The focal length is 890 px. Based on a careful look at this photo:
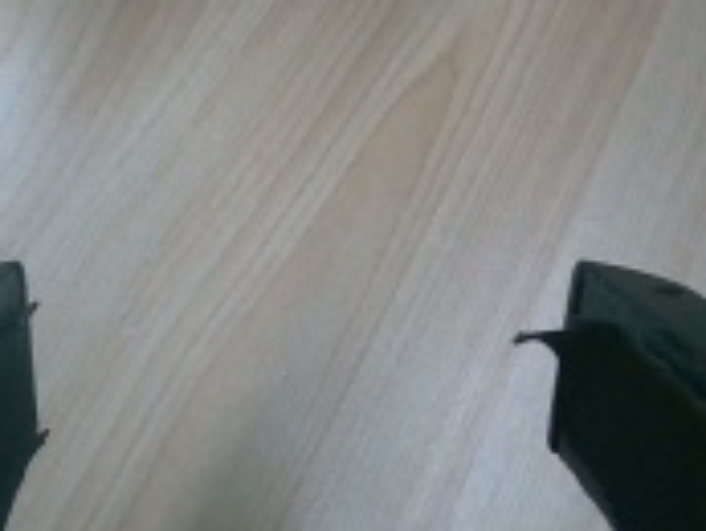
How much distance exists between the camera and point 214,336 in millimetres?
166

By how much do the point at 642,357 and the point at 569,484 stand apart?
0.087 meters

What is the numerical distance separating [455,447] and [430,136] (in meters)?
0.066

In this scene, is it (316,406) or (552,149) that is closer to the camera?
(316,406)

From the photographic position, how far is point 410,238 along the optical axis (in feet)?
0.605

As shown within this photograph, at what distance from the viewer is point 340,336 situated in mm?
173

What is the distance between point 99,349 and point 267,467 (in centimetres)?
3.8

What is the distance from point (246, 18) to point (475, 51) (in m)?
0.051

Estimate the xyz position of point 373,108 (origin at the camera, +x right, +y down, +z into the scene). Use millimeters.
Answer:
(4, -33, 194)

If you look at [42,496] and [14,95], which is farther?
[14,95]

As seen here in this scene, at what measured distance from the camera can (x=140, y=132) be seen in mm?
178

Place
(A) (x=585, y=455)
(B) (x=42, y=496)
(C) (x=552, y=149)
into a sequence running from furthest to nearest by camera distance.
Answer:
1. (C) (x=552, y=149)
2. (B) (x=42, y=496)
3. (A) (x=585, y=455)

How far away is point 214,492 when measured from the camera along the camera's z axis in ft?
0.510

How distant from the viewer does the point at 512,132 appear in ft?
0.658

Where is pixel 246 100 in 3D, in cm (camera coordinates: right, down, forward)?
(-2.3, -3.4, 18.7)

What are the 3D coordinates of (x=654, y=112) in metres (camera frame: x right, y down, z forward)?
(0.066, -0.034, 0.212)

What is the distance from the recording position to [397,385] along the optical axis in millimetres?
172

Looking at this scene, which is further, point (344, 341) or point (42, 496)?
point (344, 341)

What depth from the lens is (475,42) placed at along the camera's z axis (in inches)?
8.15

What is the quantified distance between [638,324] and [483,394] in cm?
8.2

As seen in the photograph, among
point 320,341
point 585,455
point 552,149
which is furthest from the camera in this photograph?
point 552,149

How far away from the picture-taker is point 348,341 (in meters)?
0.173

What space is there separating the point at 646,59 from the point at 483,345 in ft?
0.273
